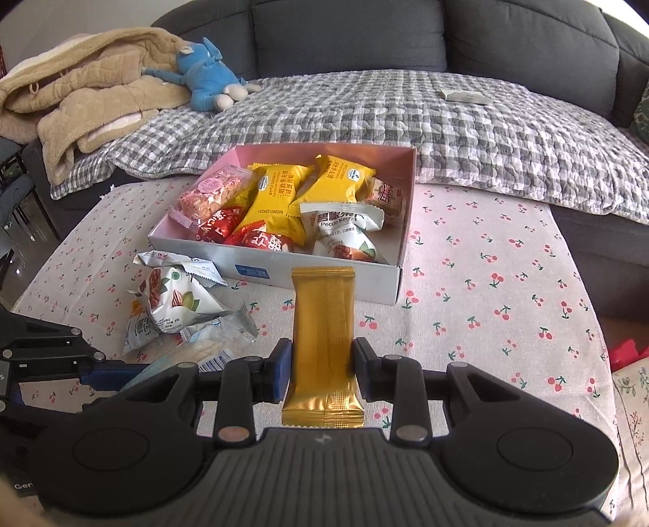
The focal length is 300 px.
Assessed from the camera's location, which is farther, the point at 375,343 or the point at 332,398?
the point at 375,343

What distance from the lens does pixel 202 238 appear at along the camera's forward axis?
28.7 cm

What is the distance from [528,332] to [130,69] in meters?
1.084

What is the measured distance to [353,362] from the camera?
12.8cm

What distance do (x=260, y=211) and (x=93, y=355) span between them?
198 millimetres

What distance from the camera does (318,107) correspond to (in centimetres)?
42.9

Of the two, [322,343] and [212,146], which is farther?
[212,146]

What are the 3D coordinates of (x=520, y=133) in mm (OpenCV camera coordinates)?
(273, -195, 315)

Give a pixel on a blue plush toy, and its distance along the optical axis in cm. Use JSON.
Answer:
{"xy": [207, 77], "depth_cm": 62.5}

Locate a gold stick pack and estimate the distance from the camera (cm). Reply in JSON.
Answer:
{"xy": [323, 324], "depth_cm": 13.6}

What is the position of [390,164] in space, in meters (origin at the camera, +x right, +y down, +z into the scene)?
(0.084, -0.135, 0.343)

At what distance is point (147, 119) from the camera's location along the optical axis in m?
0.621

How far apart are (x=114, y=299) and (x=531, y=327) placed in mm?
426

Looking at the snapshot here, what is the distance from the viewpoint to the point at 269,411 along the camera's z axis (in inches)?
7.40

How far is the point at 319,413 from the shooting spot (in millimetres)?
115

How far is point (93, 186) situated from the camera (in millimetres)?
573

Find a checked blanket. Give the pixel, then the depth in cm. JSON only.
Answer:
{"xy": [405, 122], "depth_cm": 35.7}

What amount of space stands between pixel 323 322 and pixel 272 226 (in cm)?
17.3

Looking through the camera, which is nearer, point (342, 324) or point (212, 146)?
point (342, 324)

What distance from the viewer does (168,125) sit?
0.566 m
